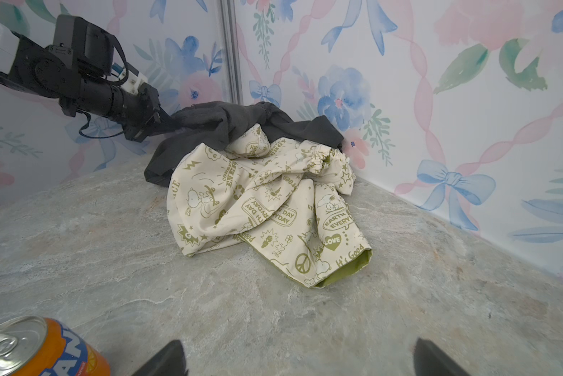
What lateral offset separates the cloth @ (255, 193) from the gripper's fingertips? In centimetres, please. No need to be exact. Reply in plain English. The lateral offset of the cloth @ (255, 193) from the gripper fingertips is 8 centimetres left.
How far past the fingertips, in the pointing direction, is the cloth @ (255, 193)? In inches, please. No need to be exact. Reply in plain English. Only counting the approach direction, the cloth @ (255, 193) is forward of the fingertip plane by 14 inches.
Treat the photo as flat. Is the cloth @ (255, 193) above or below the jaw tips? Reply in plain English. In the photo, the cloth @ (255, 193) is above the jaw tips.
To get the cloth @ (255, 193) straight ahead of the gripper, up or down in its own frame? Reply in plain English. To aim directly at the cloth @ (255, 193), the end effector must shift, in its own frame, down.
